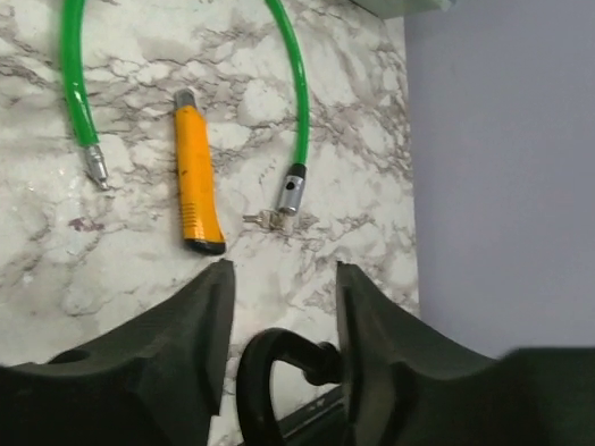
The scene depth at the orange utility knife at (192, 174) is 36.5 centimeters.
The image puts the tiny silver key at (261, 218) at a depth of 45.5 centimeters.
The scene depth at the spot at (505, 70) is 70.6 centimeters.
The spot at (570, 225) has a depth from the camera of 65.7 centimeters.
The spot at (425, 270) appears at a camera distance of 79.4 centimeters.
